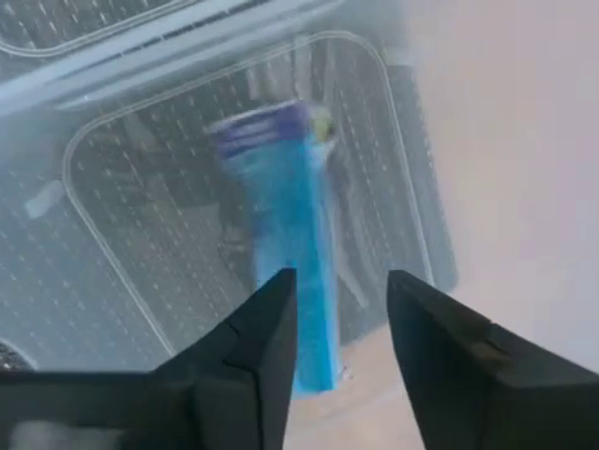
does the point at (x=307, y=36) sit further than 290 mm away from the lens nope
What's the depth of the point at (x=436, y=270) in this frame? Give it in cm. 20 cm
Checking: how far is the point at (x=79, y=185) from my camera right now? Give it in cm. 14 cm
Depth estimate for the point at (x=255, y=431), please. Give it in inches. 3 in
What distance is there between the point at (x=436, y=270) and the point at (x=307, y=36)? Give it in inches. 5 in
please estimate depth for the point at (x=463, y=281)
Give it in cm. 21 cm
